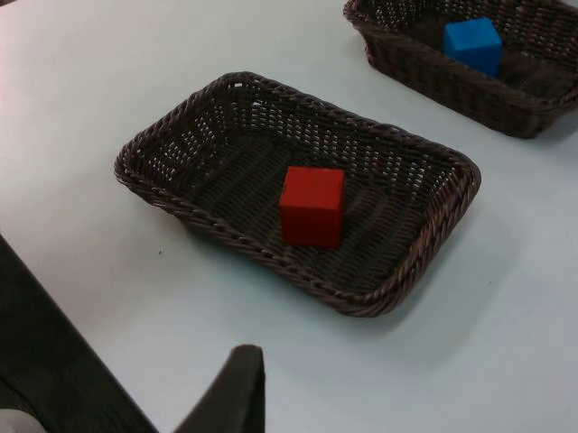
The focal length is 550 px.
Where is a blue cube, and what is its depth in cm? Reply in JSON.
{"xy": [472, 42], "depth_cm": 59.2}
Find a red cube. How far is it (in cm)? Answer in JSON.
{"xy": [312, 198], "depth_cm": 45.7}
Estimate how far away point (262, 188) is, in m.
0.540
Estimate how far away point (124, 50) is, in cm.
74.1
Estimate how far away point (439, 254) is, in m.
0.489
